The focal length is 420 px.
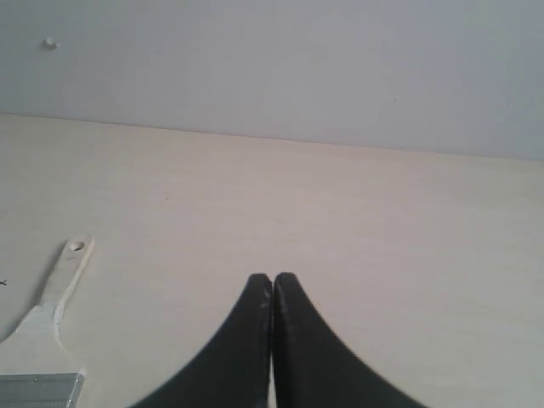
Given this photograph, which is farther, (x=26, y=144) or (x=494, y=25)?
(x=26, y=144)

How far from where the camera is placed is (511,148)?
0.64m

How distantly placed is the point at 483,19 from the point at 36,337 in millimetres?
606

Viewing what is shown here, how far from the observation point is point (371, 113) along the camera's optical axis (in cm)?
63.7

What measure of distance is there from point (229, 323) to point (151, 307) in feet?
0.99

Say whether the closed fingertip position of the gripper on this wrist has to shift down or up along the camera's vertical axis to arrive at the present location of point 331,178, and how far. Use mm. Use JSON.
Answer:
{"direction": "up", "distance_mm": 48}

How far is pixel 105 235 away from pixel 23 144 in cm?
28.1

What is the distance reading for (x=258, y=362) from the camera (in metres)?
0.07

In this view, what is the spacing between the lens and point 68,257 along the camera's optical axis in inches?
16.31

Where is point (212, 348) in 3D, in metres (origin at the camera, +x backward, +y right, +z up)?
(-0.080, -0.011, -0.030)

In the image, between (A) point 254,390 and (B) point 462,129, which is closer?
(A) point 254,390

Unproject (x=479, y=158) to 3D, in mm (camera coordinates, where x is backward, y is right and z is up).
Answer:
(-648, 321, 45)

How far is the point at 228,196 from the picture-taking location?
0.53m

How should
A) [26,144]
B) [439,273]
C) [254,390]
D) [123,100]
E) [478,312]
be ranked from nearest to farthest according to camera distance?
[254,390], [478,312], [439,273], [26,144], [123,100]

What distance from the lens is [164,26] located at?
2.021 ft

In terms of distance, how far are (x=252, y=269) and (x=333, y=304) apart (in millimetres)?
87

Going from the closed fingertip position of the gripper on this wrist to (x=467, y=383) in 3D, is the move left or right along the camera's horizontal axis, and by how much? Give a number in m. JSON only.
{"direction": "right", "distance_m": 0.145}

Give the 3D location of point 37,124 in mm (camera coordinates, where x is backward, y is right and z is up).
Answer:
(-689, -379, 104)

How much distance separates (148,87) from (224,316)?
1.445 ft

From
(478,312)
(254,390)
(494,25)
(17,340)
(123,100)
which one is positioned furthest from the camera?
(123,100)

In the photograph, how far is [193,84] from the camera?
2.153 feet

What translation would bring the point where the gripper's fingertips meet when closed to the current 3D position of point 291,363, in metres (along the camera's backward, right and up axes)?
(0.045, 0.002, 0.002)

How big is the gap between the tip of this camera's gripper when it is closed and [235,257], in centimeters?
31.1

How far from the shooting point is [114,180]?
54.6 centimetres

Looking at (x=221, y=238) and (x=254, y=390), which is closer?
(x=254, y=390)

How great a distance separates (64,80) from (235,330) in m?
0.71

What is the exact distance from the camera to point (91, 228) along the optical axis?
45.8 centimetres
